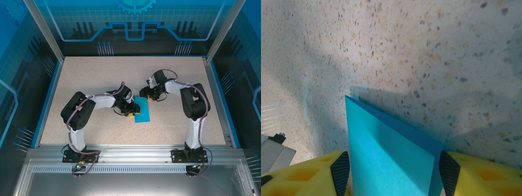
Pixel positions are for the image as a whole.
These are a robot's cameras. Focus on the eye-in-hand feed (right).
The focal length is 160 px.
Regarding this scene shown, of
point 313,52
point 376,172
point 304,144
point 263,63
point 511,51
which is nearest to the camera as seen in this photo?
point 511,51

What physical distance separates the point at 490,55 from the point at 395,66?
0.053 metres

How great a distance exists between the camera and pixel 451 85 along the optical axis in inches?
3.25

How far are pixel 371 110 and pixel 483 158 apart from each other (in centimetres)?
7.4

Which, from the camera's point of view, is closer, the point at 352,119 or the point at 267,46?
the point at 352,119

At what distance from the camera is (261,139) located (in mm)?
117

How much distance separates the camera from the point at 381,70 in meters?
0.112

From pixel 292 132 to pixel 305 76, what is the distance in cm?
13.9

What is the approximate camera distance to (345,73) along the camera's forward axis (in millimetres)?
140

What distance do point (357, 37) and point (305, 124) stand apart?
0.168 metres

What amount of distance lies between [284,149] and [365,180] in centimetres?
7.1

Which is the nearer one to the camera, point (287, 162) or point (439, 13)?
point (439, 13)

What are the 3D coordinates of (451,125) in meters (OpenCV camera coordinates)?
(0.032, 0.014, 0.087)

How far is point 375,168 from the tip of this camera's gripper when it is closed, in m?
0.039

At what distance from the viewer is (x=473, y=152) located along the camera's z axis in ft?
0.268

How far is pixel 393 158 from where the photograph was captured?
102 millimetres

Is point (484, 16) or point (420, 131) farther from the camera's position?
point (420, 131)

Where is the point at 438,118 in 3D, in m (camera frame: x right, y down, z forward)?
(0.026, 0.011, 0.091)

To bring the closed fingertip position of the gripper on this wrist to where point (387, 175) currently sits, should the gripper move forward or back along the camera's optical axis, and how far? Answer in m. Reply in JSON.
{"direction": "forward", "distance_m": 0.020}

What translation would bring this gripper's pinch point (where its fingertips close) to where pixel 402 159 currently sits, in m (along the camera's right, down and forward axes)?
(0.005, 0.001, 0.002)

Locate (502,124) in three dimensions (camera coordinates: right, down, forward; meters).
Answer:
(0.050, 0.011, 0.071)

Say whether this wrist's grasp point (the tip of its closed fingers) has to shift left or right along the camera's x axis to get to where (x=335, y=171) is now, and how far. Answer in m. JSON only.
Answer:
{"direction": "left", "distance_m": 0.028}

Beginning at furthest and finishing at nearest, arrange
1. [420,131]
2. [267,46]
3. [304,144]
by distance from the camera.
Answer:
[267,46]
[304,144]
[420,131]

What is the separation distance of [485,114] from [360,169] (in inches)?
4.60

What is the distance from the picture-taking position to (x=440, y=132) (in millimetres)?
92

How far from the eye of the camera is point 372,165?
0.125 meters

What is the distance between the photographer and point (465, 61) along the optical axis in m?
0.076
